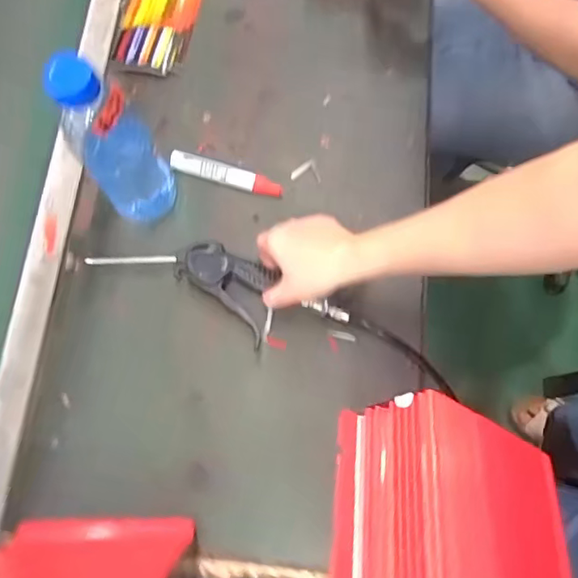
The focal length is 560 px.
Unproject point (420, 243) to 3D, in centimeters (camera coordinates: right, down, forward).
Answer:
(10.3, -3.6, 43.5)

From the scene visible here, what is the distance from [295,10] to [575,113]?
1.426ft

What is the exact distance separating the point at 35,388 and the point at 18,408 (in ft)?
0.080

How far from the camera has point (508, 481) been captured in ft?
1.163

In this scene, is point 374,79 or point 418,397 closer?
point 418,397

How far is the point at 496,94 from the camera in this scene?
33.41 inches

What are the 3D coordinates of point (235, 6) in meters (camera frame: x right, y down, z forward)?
(-0.065, -0.345, 0.679)

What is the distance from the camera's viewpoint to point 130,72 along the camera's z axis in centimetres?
65.4

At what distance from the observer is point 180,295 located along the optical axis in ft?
1.941

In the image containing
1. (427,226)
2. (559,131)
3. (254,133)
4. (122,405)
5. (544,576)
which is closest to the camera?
(544,576)

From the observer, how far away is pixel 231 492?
0.536 metres

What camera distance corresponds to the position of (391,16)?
670mm

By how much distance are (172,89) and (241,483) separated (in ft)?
1.464

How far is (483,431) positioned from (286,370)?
24.4cm

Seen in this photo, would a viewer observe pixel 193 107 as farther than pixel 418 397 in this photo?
Yes

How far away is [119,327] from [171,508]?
0.627 feet

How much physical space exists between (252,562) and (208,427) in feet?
0.427

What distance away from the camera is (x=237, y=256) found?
59.1 cm

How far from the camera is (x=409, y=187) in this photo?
60.3 cm

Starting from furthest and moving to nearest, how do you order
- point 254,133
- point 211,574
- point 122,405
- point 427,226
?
point 254,133 > point 122,405 > point 211,574 > point 427,226

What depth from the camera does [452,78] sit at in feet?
2.867

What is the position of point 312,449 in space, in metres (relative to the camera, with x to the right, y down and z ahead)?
(0.023, 0.158, 0.546)

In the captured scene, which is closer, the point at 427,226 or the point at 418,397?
the point at 418,397
